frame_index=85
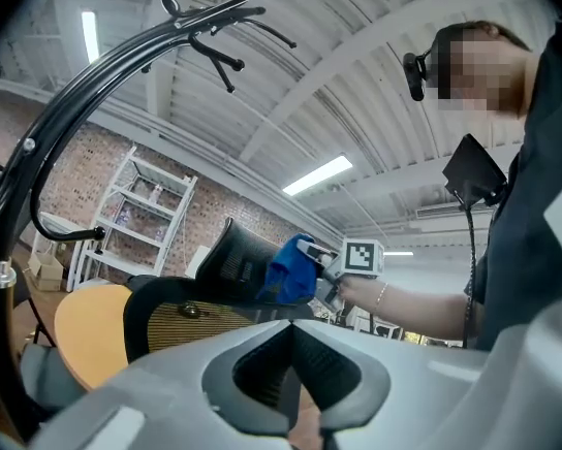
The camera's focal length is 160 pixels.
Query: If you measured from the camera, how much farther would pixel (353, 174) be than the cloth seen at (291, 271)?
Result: Pixel (353, 174) sits 2.03 m further back.
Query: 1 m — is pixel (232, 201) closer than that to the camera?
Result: no
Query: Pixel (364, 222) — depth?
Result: 3.29 m or so.
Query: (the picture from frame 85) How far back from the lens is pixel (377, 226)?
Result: Somewhere near 2.80 m.
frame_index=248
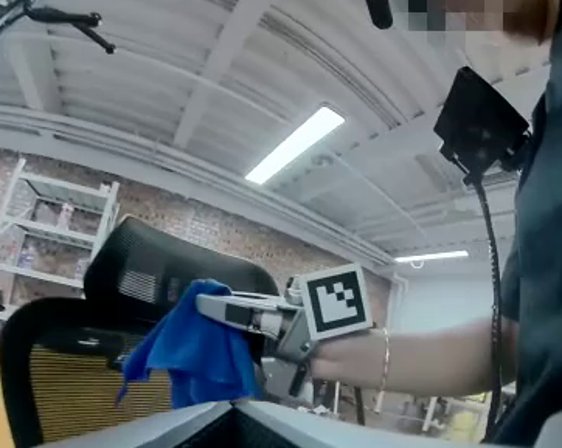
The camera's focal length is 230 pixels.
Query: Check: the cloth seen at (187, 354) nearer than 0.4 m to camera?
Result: yes
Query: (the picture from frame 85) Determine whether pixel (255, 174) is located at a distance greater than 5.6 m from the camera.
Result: no
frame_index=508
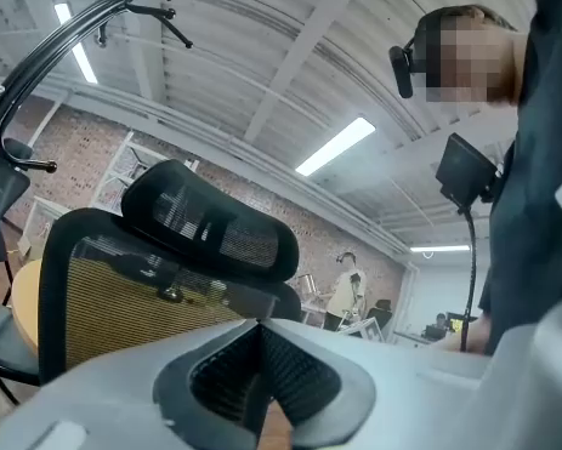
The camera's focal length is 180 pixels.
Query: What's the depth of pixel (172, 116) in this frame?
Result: I'd say 2.20 m.
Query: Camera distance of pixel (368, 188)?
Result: 2.88 m.
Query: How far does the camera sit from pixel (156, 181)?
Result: Around 0.24 m.
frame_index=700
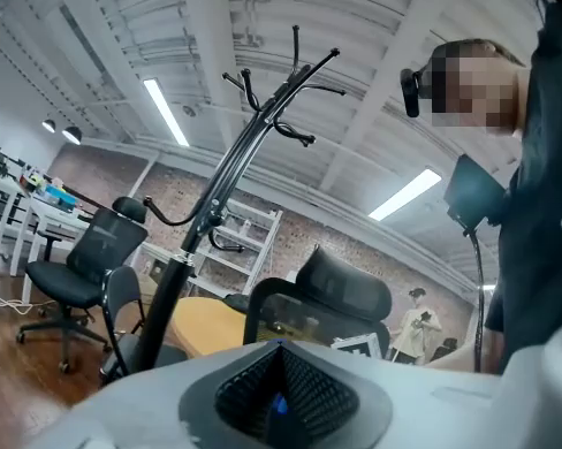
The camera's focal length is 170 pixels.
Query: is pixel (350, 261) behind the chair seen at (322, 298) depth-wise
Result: yes
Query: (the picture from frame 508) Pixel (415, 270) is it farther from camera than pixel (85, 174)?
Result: yes
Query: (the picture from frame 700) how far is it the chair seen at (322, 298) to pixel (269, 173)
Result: 2.71 m or so.
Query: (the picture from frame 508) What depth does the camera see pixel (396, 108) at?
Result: Pixel (396, 108) sits about 1.61 m away.
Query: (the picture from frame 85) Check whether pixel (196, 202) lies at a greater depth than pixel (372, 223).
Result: no
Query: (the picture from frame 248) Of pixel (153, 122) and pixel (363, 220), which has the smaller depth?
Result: Pixel (153, 122) is in front.
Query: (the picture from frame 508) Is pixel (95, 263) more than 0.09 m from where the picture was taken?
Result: yes
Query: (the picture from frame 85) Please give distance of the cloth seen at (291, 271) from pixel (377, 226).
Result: I get 3.10 m.
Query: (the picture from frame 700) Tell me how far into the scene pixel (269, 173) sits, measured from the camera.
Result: It's roughly 2.93 m from the lens.
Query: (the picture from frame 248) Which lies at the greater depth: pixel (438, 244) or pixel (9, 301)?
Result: It would be pixel (438, 244).
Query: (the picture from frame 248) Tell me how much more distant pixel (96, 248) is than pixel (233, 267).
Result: 1.17 m farther.
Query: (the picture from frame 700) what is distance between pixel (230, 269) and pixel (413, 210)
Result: About 3.21 m.
